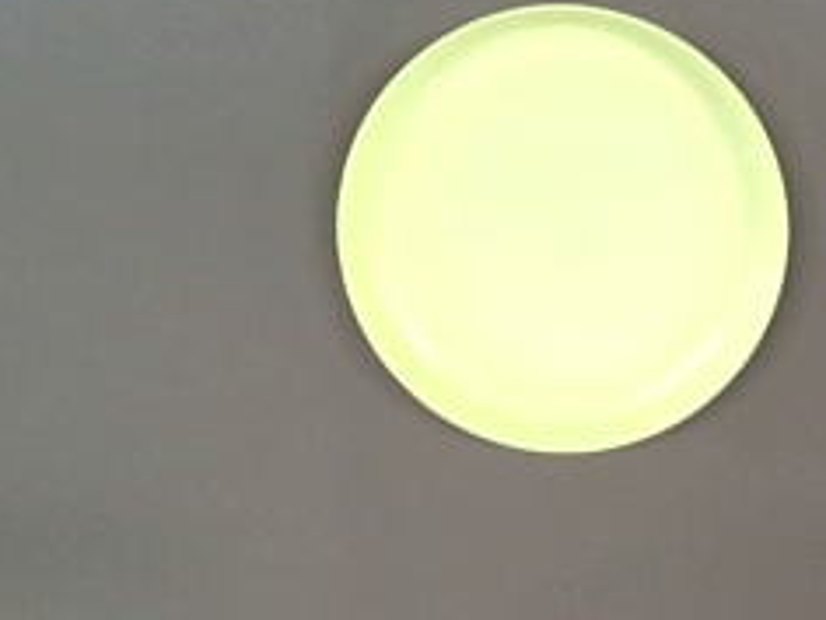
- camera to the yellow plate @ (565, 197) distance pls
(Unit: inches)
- 22.1 inches
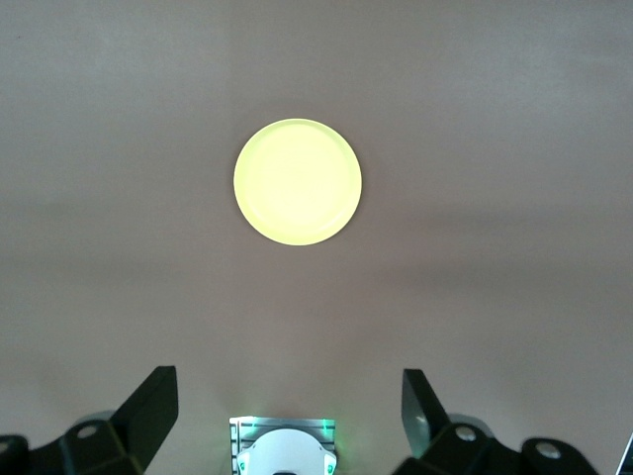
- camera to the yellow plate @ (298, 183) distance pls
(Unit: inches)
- 22.3 inches
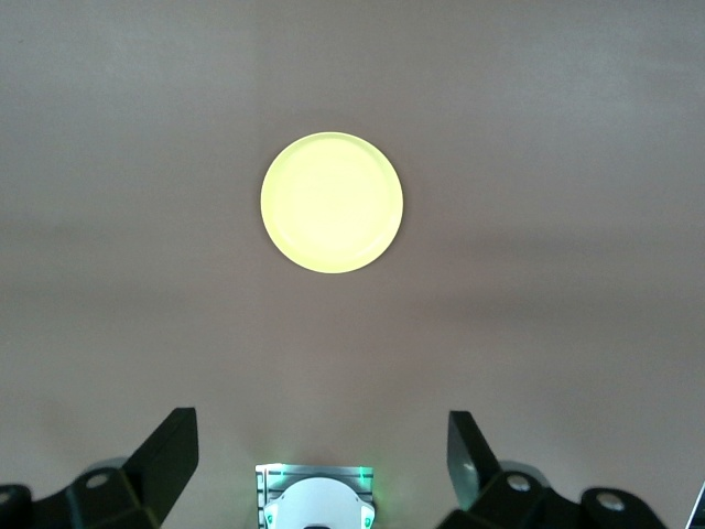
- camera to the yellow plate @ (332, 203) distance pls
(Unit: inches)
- 22.3 inches
